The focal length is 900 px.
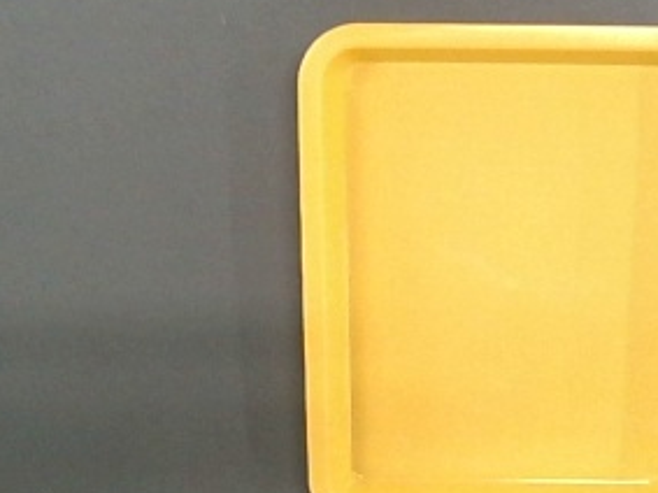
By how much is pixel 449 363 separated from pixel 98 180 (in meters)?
0.26

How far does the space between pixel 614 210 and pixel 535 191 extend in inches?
2.08

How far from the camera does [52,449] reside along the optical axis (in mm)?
665

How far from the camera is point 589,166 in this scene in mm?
561

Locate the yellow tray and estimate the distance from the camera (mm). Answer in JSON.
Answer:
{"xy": [515, 273], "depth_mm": 584}

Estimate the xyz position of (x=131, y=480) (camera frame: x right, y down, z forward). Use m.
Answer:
(-0.137, 0.165, 0.661)

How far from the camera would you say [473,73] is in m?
0.56

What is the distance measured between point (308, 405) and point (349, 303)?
0.241 feet

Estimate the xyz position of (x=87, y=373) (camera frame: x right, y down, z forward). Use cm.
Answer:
(-16.4, 8.7, 64.8)

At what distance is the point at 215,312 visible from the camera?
24.58 inches

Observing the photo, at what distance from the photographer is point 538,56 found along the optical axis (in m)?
0.55

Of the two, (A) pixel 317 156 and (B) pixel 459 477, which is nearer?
(A) pixel 317 156

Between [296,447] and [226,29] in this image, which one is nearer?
[226,29]

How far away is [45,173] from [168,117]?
9.3 cm

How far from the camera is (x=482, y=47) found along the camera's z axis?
0.53 meters

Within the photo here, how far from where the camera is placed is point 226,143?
598 mm

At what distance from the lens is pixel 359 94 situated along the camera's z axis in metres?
0.58

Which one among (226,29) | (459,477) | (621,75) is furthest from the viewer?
(459,477)
